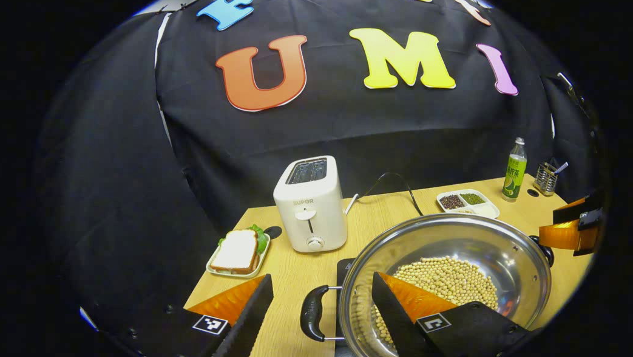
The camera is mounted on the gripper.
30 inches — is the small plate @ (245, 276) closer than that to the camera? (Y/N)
Y
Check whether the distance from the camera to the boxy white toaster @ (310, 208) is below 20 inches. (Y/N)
Y
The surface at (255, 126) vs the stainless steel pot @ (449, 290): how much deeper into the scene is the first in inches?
It's 15.8 inches farther away.
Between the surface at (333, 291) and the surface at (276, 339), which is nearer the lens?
That would be the surface at (276, 339).
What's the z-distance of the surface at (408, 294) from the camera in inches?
That's 3.6 inches.
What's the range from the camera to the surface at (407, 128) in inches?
It's roughly 21.3 inches from the lens.
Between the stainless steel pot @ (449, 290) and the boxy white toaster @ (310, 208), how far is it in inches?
Estimated: 10.3 inches.
